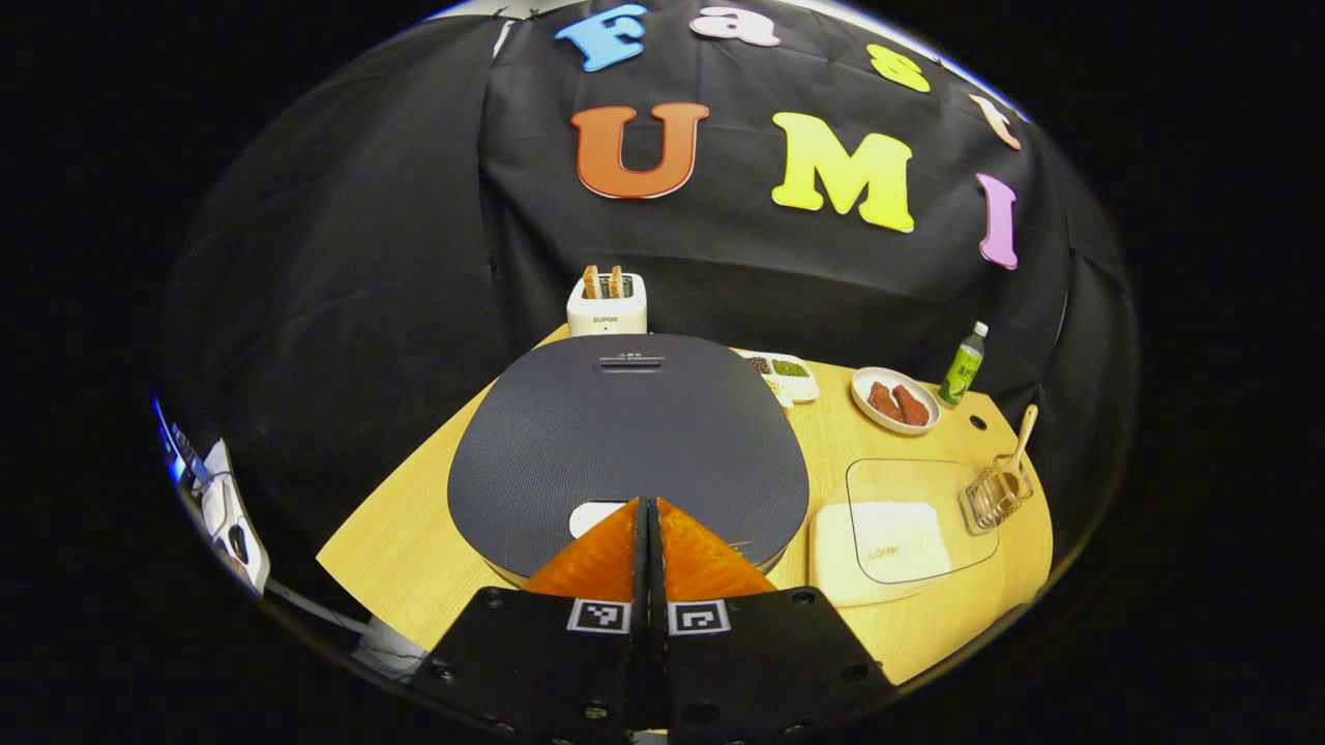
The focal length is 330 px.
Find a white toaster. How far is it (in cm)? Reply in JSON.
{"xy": [607, 300], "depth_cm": 48.9}
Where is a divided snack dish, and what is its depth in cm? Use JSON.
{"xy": [785, 374], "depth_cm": 57.5}
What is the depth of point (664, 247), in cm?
65.8
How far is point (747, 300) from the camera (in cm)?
68.6
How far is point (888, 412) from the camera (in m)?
0.451
